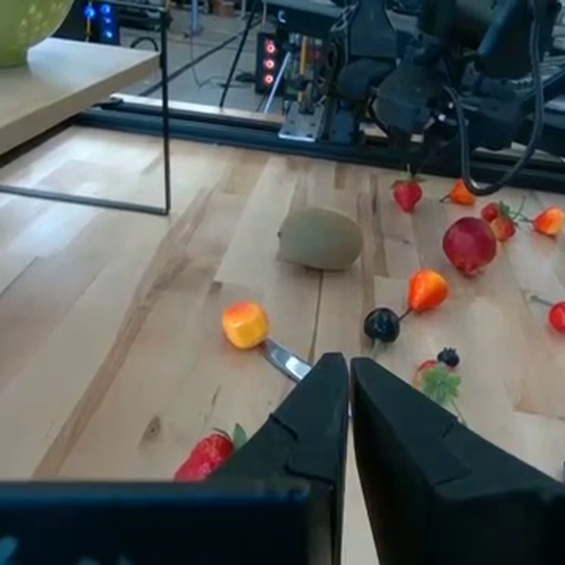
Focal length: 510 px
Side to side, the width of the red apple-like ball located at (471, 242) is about 5 centimeters.
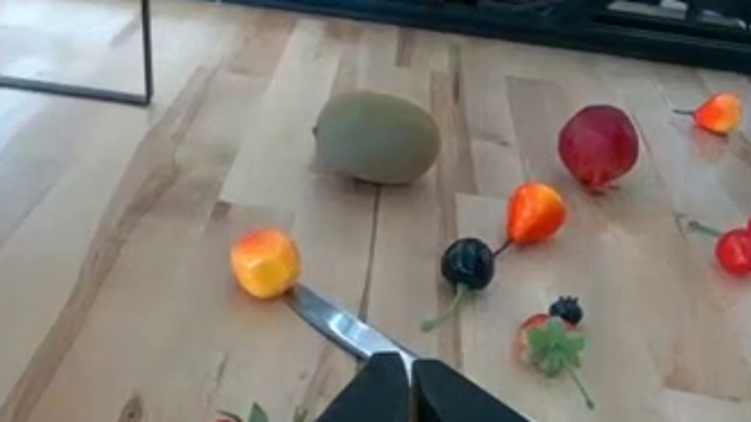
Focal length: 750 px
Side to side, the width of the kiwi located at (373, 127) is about 7 centimeters.
